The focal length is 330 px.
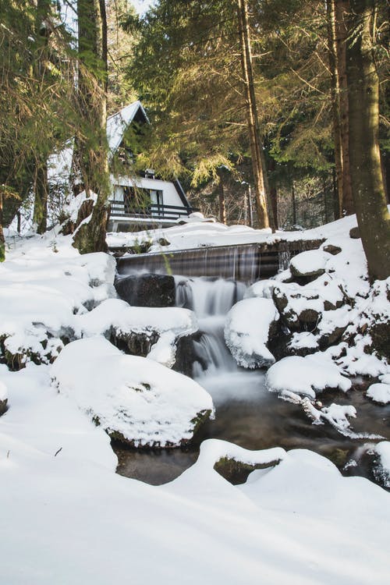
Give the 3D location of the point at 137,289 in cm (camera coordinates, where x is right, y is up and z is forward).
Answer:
(-153, 7, 885)

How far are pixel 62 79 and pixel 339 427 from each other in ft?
17.1

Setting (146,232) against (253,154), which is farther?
(253,154)

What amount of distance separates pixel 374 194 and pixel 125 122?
5475mm

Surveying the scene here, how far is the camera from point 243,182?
81.4 feet

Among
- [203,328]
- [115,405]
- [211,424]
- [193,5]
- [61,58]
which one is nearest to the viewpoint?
[61,58]

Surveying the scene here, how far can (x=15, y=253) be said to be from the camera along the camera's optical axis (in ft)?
33.3

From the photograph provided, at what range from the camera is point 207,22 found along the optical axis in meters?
11.1

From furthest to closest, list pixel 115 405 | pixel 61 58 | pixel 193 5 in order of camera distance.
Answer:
pixel 193 5 > pixel 115 405 > pixel 61 58

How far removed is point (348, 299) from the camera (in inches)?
287

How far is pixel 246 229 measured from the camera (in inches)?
593

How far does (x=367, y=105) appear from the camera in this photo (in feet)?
21.7

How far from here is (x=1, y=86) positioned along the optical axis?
302 centimetres

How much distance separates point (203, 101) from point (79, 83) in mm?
10328

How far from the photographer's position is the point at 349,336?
6.81 metres

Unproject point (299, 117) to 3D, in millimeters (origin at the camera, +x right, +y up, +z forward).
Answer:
(5124, 8618, 16344)

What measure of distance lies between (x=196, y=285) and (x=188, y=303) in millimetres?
588

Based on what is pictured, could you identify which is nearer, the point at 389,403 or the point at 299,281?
the point at 389,403

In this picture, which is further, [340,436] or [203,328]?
[203,328]

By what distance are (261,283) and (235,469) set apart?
16.7ft

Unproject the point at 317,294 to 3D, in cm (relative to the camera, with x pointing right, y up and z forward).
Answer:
(272, -4, 734)

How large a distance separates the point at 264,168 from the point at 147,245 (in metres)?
5.40

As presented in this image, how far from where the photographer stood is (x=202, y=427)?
475 cm
